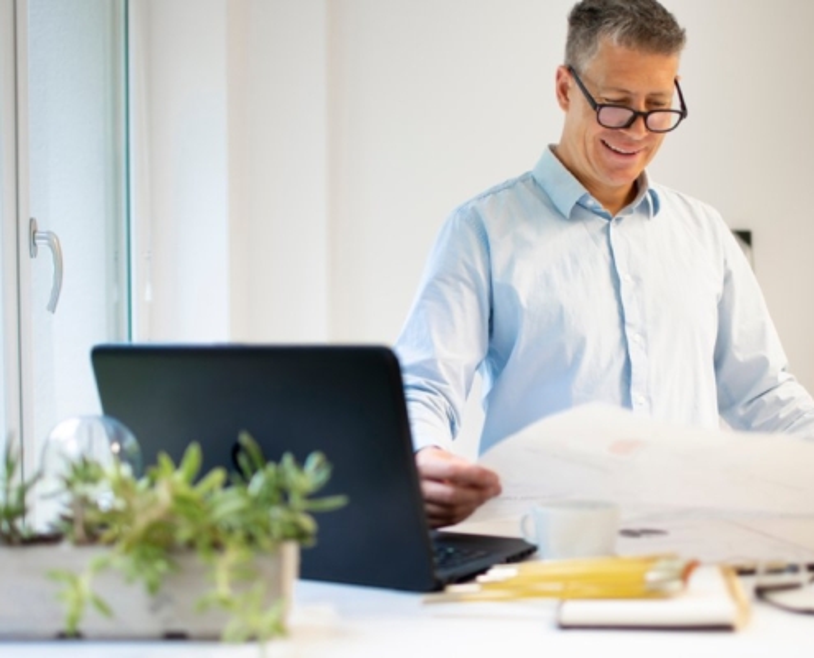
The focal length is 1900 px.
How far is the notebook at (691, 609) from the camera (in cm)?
165.2
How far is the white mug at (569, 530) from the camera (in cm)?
183.8
